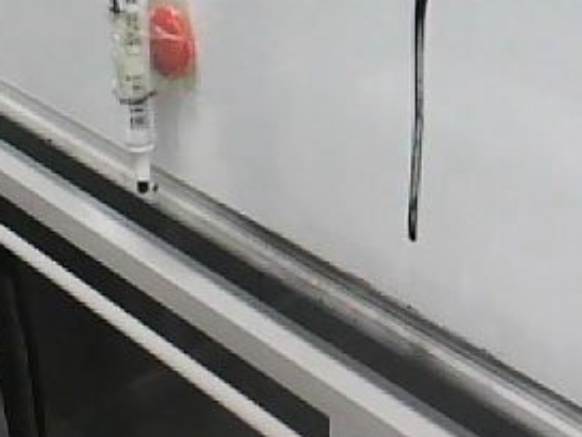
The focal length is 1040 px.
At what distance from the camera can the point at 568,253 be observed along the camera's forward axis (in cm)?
31.9

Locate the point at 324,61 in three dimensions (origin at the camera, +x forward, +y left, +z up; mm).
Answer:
(372, -12, 55)

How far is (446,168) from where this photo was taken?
0.345 metres

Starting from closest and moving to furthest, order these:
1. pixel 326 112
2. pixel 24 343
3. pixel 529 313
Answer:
pixel 529 313 < pixel 326 112 < pixel 24 343

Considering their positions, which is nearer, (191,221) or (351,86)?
(351,86)

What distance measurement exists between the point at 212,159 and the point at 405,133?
11.6 centimetres

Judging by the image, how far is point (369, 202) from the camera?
38.0 cm

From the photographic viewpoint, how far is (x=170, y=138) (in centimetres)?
46.4

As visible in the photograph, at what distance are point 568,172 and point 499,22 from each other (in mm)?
49

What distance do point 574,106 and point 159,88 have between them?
20.9 cm

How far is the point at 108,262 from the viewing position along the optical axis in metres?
0.537

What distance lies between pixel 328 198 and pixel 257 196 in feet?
0.143

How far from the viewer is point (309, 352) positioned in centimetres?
44.6

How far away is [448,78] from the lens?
33.1 centimetres

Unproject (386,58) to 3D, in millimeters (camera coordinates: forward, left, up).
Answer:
(349, -32, 53)

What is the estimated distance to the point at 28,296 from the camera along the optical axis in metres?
0.663

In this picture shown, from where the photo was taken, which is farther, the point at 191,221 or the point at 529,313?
the point at 191,221

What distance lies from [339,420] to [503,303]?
0.384 ft

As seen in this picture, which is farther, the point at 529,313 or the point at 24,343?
the point at 24,343

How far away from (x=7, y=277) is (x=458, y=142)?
0.416 meters

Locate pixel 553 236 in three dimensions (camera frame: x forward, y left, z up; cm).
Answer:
(32.2, -8.1, -0.6)

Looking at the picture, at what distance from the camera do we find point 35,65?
53.5cm

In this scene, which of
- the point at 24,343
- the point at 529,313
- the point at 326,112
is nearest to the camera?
the point at 529,313
